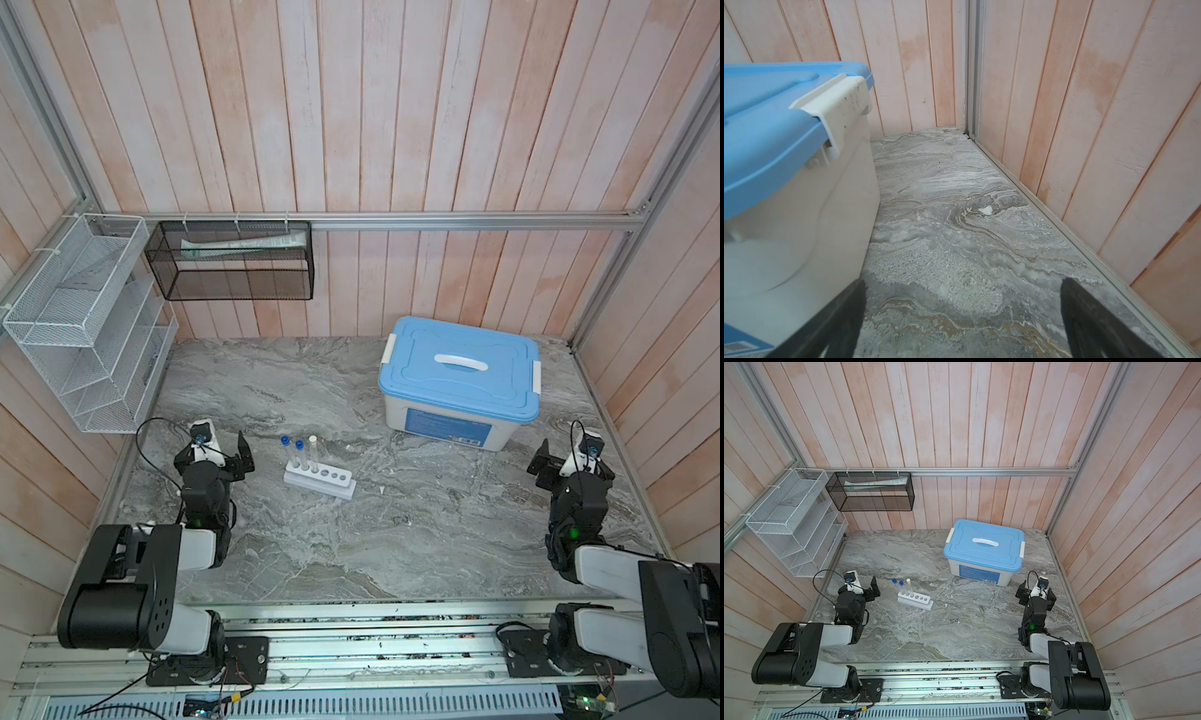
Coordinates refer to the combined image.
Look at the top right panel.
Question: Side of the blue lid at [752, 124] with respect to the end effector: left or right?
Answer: left

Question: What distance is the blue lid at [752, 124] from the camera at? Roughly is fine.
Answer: 10 centimetres

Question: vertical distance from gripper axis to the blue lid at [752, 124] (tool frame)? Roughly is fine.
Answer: 6 centimetres up

